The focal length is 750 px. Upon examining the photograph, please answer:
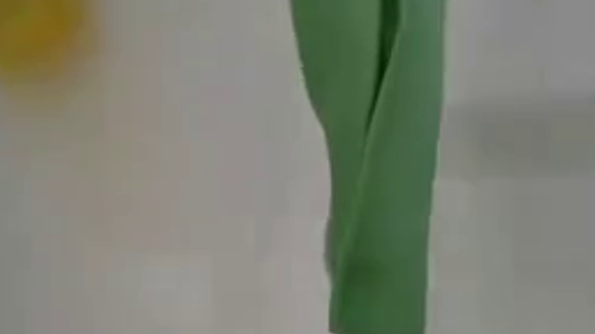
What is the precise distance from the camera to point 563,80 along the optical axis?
13.42 inches

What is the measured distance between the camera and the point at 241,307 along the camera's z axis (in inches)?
11.29

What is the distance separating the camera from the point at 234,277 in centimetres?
29.6

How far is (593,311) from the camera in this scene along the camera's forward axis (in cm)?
26.6

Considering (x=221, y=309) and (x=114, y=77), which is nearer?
(x=221, y=309)

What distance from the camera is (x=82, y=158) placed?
0.348 m

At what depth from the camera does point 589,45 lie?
1.156 feet

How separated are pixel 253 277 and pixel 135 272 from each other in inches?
1.95

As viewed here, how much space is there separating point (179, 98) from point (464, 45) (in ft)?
0.449

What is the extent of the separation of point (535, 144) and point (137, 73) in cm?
19.3

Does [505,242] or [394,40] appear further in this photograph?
[505,242]

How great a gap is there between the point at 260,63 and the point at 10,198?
13.3cm

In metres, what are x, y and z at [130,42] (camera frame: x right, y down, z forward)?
(-0.085, -0.062, 0.395)

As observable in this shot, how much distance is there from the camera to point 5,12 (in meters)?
0.315

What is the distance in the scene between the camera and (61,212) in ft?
1.082

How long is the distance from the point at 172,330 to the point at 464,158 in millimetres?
140

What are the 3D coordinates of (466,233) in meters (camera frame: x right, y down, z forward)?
(0.067, 0.026, 0.296)

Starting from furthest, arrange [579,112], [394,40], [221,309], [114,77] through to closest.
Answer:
[114,77]
[579,112]
[221,309]
[394,40]

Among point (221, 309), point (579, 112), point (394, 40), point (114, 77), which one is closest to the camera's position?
point (394, 40)

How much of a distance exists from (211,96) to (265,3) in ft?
0.221

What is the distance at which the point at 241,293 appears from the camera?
291 mm

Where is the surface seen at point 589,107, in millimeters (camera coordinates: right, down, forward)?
(126, -25, 328)
